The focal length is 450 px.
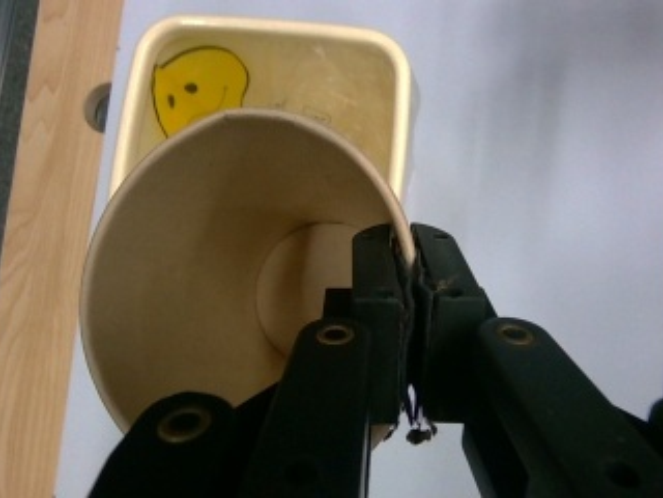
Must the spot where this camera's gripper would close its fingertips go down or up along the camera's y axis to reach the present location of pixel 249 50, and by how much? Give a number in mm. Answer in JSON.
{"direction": "up", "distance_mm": 128}

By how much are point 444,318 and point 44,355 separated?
18.16 inches

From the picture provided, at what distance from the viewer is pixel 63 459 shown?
0.40 meters

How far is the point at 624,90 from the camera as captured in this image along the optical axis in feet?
1.22

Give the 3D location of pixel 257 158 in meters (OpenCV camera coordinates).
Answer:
(-0.021, -0.026, 0.130)

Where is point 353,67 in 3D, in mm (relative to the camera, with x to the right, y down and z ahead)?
(13, -110, 272)

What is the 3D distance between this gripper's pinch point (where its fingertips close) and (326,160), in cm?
3.6

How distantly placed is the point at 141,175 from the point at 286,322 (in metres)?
0.11

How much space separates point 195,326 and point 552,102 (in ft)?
1.17

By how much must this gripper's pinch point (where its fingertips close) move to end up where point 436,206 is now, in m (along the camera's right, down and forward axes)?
(0.074, -0.044, 0.269)

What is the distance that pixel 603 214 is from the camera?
1.198ft

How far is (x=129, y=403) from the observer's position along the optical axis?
4.23 inches

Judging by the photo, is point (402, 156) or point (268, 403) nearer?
point (268, 403)

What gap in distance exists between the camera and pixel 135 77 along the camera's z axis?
0.852ft

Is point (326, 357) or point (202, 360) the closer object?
point (326, 357)

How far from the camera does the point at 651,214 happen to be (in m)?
0.36

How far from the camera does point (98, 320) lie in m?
0.11

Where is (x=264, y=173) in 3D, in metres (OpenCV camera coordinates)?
(-0.021, -0.024, 0.144)

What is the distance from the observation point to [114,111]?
423mm

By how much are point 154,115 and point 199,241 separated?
0.15 m

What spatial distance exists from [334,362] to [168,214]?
85 mm

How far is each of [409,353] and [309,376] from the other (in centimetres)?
2.9

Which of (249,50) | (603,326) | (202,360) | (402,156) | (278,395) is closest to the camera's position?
(278,395)

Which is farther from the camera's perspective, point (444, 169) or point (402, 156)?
point (444, 169)

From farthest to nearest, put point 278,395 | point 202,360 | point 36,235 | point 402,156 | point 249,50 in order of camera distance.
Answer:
point 36,235
point 249,50
point 402,156
point 202,360
point 278,395

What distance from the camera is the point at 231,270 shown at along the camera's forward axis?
0.18 metres

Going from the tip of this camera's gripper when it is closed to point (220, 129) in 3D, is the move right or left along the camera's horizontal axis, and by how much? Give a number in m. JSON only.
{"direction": "left", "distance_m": 0.041}
